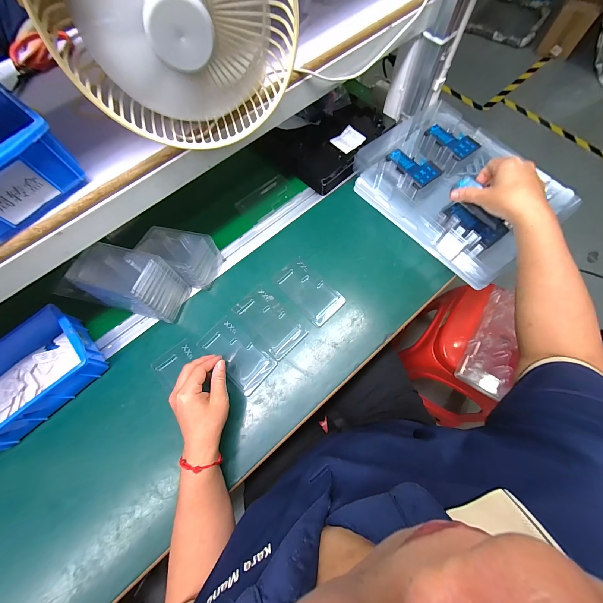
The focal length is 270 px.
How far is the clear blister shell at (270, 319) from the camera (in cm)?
48.1
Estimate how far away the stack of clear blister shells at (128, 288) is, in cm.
45.0
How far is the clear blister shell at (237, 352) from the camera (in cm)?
45.9
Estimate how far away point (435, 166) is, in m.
0.478
